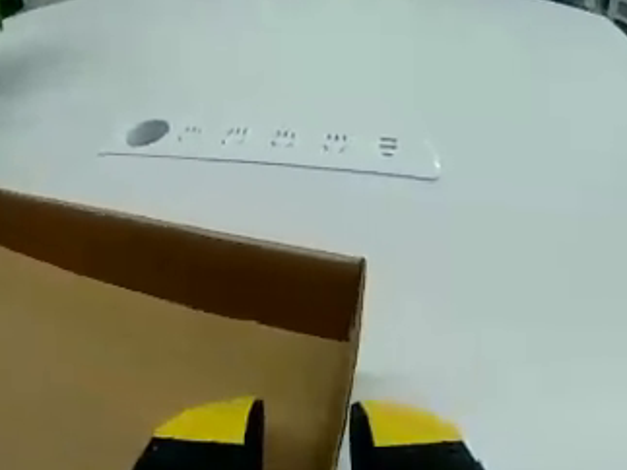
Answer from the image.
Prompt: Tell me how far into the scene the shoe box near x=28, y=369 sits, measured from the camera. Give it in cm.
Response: 14.6 centimetres

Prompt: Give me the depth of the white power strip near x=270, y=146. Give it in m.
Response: 0.321 metres

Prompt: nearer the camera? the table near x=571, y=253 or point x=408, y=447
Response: Point x=408, y=447

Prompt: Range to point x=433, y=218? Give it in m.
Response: 0.267 metres

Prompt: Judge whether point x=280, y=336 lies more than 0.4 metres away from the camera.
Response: No

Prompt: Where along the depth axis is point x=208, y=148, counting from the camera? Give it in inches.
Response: 12.7 inches

